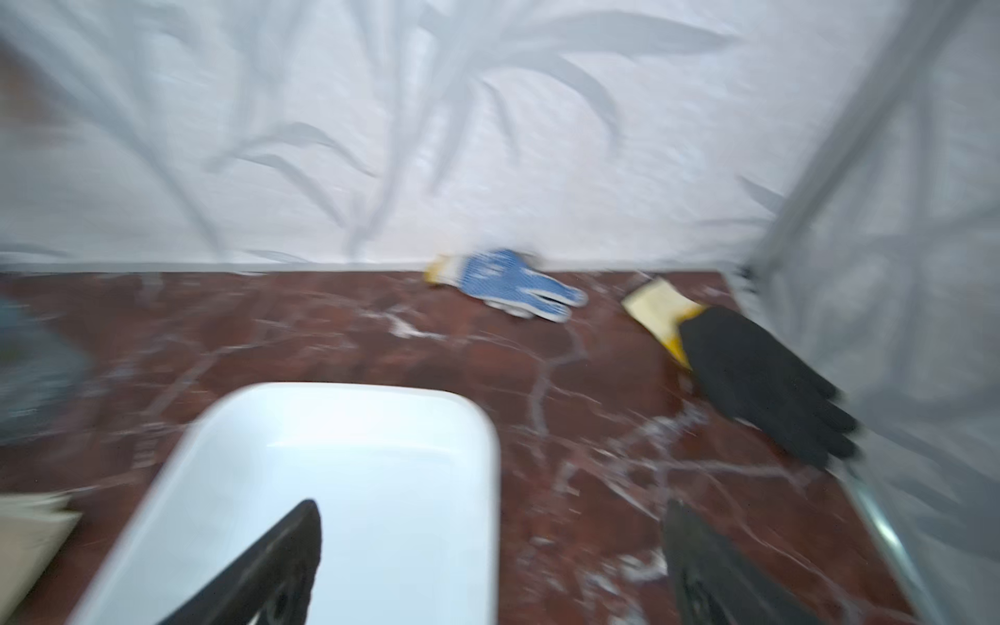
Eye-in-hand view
1. Is my end effector aligned on the blue-dotted glove located at column 495, row 276 inside 2 inches?
No
2. With 20 inches more along my pointing direction, would I still be short of the blue-dotted glove located at column 495, row 276?
No
